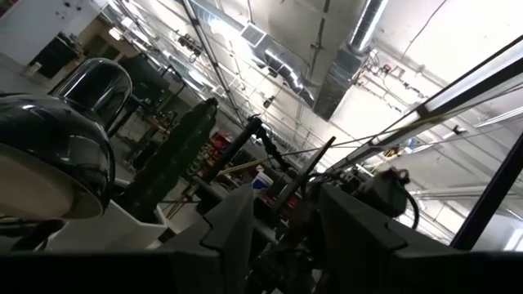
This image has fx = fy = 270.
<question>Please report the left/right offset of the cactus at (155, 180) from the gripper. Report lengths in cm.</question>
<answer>left by 19.0cm</answer>
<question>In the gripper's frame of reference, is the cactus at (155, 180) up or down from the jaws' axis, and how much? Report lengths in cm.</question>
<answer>down by 14.1cm</answer>
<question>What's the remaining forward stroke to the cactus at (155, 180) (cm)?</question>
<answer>29.6cm</answer>
